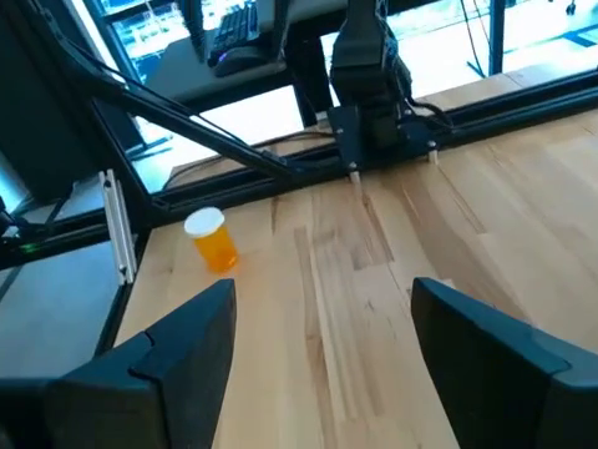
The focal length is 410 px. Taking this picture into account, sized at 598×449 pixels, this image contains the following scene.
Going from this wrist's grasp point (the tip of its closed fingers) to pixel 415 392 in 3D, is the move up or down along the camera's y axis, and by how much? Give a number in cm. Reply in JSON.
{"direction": "down", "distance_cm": 10.9}

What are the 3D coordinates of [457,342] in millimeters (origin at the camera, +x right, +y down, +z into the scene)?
(32, 24, 83)

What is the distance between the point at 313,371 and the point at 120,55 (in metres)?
3.54

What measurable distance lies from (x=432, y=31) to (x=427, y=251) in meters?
3.16

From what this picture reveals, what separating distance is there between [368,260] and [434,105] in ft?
0.96

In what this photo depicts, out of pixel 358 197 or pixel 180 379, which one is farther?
pixel 358 197

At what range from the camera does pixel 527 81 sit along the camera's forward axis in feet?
2.05

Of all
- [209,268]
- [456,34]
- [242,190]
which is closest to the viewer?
[209,268]

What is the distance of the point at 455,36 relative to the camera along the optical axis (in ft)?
9.61

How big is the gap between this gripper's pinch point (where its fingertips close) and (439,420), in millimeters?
235

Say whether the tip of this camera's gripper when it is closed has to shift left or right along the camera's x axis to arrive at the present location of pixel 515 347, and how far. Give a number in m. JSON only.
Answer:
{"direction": "right", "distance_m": 0.028}

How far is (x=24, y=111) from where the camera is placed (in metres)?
2.30

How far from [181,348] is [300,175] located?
19.65 inches

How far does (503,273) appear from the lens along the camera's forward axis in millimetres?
371

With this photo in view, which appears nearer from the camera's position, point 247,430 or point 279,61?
point 247,430

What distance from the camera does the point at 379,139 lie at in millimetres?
540

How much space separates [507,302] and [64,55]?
511mm

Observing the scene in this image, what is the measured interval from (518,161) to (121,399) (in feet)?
1.76

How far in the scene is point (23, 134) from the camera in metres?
2.38

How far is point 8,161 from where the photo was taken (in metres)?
2.46

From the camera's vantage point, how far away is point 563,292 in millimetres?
342

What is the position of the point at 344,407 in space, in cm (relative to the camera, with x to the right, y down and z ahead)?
(3.5, 14.2, 31.3)

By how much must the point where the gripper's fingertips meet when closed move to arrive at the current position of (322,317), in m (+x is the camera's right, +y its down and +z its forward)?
(0.013, 0.070, 0.276)

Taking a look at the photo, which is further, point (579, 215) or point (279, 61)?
point (279, 61)

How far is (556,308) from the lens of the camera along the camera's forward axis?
33.2cm

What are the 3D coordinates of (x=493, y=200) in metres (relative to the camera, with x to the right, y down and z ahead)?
(0.216, -0.027, 0.450)

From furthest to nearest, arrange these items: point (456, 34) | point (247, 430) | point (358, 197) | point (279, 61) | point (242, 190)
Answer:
point (456, 34) → point (279, 61) → point (242, 190) → point (358, 197) → point (247, 430)
